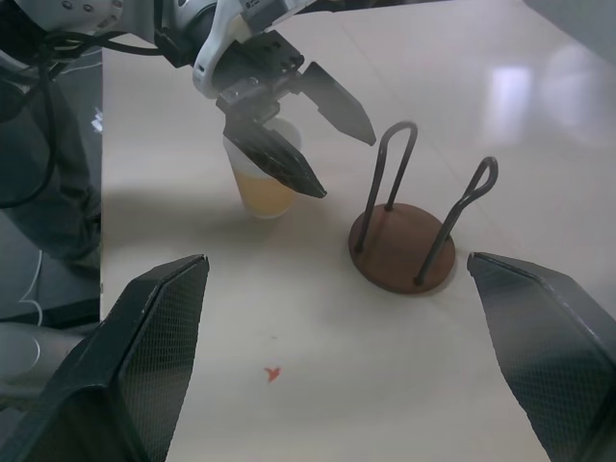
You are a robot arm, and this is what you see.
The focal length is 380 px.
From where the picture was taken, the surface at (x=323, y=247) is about 37.7 centimetres away.
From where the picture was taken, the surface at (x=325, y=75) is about 27.7 centimetres away.
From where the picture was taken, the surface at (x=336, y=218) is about 39.7 centimetres away.
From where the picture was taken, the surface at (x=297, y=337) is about 32.2 centimetres away.
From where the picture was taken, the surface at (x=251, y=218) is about 39.5 centimetres away.
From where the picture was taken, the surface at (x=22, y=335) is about 38.1 centimetres away.
